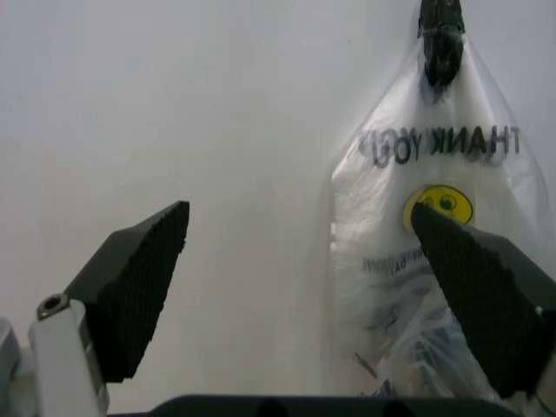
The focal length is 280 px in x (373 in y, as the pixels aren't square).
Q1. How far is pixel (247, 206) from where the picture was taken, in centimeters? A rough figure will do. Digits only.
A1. 45

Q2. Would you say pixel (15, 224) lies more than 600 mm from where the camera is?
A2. No.

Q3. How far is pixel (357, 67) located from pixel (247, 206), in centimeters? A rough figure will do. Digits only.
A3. 23

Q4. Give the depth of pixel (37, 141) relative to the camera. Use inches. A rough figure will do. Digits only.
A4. 16

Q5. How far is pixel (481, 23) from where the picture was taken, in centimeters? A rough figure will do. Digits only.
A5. 42

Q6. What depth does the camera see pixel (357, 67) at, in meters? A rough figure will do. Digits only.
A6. 0.42

